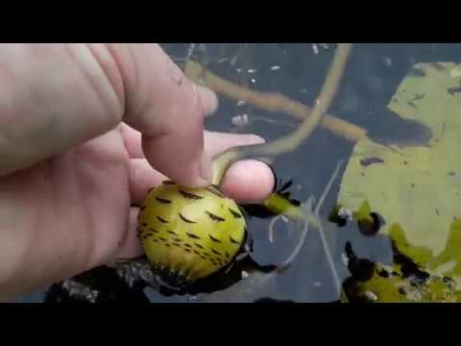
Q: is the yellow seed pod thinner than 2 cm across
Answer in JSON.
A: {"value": false}
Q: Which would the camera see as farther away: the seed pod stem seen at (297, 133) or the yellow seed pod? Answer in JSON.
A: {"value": "seed pod stem"}
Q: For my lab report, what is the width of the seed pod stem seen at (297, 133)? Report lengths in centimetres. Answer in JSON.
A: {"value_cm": 0.6}
